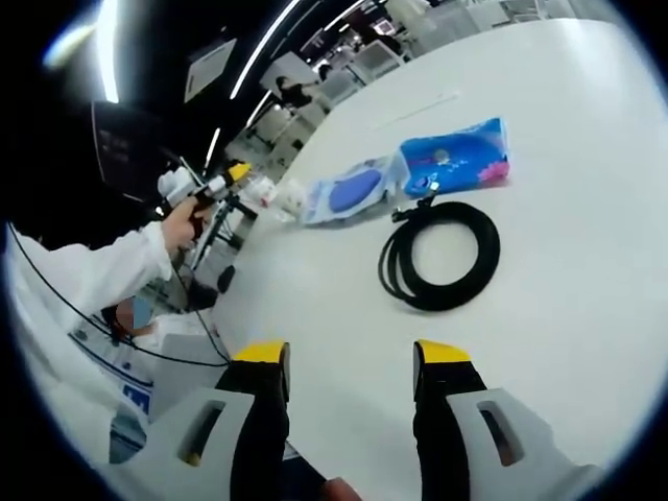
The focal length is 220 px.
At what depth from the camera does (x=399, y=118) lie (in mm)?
401

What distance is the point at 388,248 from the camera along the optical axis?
0.767ft

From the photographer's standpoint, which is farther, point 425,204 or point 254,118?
point 254,118

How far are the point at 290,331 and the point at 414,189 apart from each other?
9.53 inches

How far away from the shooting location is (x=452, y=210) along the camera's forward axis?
186 millimetres

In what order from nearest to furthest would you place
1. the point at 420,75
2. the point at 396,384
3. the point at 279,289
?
1. the point at 396,384
2. the point at 279,289
3. the point at 420,75

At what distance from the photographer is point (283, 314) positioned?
1.025 ft

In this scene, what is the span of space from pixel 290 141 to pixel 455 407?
4904mm

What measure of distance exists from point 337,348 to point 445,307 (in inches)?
4.61

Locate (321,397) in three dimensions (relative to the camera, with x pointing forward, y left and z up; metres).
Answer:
(0.184, 0.024, -0.154)

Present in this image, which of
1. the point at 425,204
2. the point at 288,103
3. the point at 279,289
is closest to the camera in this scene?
the point at 425,204

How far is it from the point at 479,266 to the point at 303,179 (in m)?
0.57

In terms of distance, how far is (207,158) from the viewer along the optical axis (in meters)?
4.07

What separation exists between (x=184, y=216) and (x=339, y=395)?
38.9cm

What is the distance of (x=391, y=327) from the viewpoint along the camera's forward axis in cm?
18.1

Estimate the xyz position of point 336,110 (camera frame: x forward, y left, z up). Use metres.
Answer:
(0.988, 0.047, 0.693)

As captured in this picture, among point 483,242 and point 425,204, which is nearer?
point 483,242

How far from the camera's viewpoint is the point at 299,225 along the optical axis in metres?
0.45

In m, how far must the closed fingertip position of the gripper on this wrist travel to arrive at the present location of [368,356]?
0.07

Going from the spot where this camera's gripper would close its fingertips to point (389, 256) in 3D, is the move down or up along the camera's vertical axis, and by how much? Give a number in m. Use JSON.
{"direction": "up", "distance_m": 0.044}

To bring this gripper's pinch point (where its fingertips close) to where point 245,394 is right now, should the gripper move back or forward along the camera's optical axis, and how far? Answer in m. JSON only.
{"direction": "back", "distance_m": 0.069}

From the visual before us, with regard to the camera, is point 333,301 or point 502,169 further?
point 333,301

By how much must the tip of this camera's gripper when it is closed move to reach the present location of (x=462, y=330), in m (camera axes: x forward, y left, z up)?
(0.008, -0.073, -0.007)

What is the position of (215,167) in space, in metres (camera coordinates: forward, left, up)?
(4.231, 2.996, 1.778)

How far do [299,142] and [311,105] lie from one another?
4.161ft

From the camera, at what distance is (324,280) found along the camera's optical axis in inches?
11.29

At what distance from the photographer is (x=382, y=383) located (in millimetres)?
154
